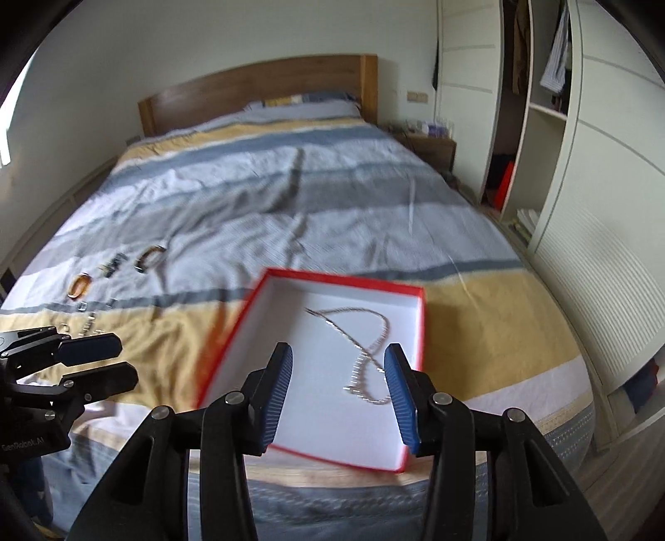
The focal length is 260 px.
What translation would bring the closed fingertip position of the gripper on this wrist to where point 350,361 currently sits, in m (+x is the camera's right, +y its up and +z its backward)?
(0.012, -0.049, -0.146)

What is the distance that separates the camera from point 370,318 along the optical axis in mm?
312

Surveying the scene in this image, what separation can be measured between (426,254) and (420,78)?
6.221 ft

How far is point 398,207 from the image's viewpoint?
486 mm

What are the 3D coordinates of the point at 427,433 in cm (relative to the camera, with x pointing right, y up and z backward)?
(2.7, -4.5, -6.4)

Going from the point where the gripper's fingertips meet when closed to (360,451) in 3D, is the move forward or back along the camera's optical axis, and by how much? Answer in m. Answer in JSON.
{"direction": "forward", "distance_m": 0.076}

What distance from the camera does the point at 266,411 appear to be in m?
0.07

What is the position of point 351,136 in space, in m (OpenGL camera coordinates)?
(0.057, 0.624, -0.960)

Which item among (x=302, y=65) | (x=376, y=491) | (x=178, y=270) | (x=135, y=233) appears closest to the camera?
(x=376, y=491)

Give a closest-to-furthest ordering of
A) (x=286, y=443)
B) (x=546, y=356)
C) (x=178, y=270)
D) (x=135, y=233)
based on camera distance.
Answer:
(x=286, y=443) < (x=546, y=356) < (x=178, y=270) < (x=135, y=233)

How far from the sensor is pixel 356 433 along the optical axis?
21.9 cm

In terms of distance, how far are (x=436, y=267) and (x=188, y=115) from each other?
204.8 cm

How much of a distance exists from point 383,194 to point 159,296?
1.589ft

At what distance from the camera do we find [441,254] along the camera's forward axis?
37.9 centimetres

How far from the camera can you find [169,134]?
1249mm

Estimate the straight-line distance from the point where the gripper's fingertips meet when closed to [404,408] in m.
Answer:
0.06

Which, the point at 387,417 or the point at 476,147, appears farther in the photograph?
the point at 476,147

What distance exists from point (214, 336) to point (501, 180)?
5.393 feet

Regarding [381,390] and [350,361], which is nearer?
[381,390]

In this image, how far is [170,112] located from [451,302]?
220.5cm

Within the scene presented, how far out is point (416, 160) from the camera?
0.72m

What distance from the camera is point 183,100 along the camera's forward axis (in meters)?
1.28

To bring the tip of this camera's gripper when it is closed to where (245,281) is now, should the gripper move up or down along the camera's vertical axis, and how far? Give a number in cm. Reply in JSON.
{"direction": "up", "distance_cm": 4.0}

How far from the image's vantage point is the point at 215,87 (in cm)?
127.9

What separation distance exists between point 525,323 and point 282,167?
0.71m

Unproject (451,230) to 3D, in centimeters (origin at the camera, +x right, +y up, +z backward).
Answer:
(20.6, 9.7, -42.7)

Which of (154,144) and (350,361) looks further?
(154,144)
